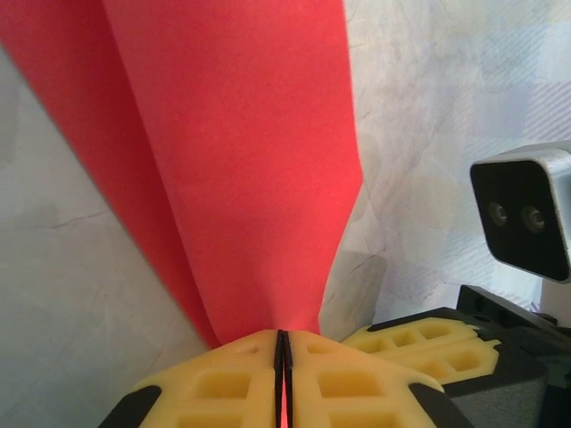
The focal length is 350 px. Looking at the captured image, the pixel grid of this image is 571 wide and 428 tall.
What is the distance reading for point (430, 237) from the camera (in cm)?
18.0

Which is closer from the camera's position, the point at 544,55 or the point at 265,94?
the point at 265,94

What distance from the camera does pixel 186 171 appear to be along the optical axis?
0.242 ft

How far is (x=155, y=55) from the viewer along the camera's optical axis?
0.212 ft

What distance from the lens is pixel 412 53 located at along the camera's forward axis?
130 millimetres

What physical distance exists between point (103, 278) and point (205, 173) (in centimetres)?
3.0

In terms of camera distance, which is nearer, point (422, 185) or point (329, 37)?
point (329, 37)

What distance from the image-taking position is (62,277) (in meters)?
0.06

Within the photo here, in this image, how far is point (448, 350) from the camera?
11.3 cm

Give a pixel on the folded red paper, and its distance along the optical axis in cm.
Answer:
[241, 160], 8.3 cm

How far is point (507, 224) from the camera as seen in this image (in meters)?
0.13

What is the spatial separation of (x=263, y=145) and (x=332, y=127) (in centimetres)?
2.7

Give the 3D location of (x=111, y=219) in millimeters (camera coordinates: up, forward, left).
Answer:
(-1, 66, 32)

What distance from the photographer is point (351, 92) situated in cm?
10.6

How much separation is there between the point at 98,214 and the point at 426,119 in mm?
134

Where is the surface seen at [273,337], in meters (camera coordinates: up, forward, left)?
(-0.029, 0.083, 0.002)

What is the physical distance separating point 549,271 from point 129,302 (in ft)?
0.41

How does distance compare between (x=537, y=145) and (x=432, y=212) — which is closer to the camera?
(x=537, y=145)
